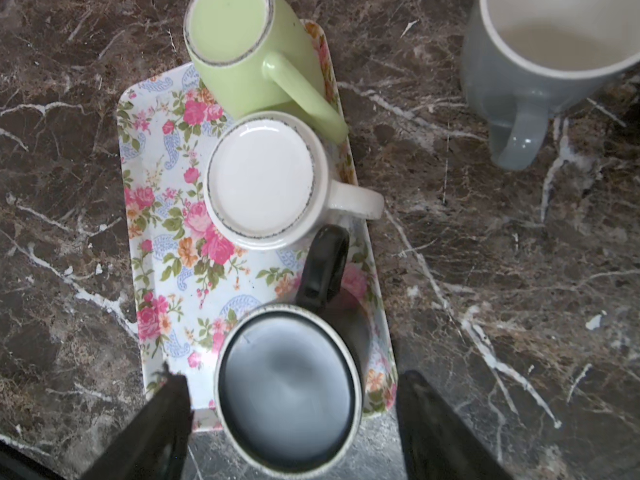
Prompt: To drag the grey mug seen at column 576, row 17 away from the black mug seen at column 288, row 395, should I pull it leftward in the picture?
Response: No.

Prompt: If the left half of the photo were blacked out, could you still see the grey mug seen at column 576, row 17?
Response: Yes.

